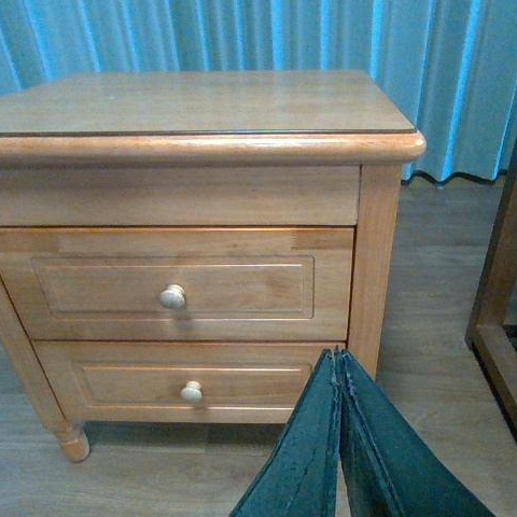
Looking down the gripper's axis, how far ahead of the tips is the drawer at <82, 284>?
31.1 centimetres
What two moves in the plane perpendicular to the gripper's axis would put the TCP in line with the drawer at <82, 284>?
Left: 23.3 centimetres, then down: 18.1 centimetres
